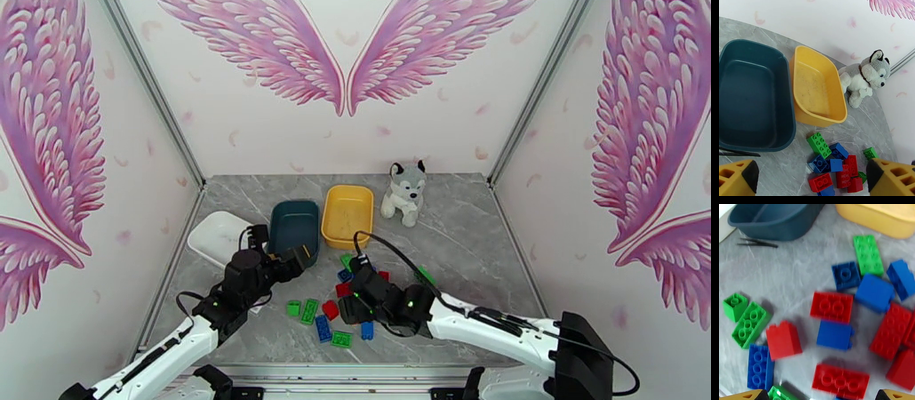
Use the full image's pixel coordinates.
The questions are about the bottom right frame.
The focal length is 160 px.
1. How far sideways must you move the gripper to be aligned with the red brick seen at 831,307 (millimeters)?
11 mm right
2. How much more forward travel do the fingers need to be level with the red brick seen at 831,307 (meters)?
0.120 m
